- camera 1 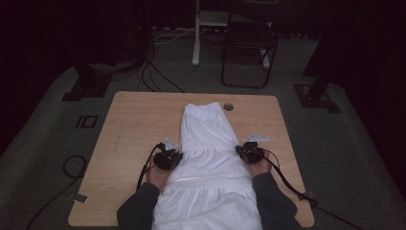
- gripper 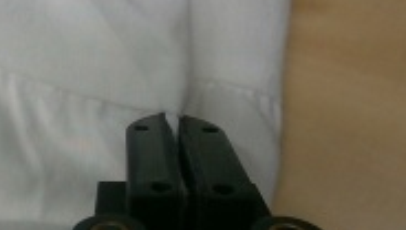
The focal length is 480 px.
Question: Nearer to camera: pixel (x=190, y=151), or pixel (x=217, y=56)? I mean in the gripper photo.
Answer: pixel (x=190, y=151)

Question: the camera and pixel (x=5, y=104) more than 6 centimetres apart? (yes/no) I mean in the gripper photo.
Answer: yes

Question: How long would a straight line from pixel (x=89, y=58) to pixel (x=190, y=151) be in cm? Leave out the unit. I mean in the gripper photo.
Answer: 5.4

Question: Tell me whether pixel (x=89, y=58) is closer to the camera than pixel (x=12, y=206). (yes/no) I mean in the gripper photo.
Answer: no

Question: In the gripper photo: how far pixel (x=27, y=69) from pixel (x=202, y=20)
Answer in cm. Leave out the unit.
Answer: 5.1

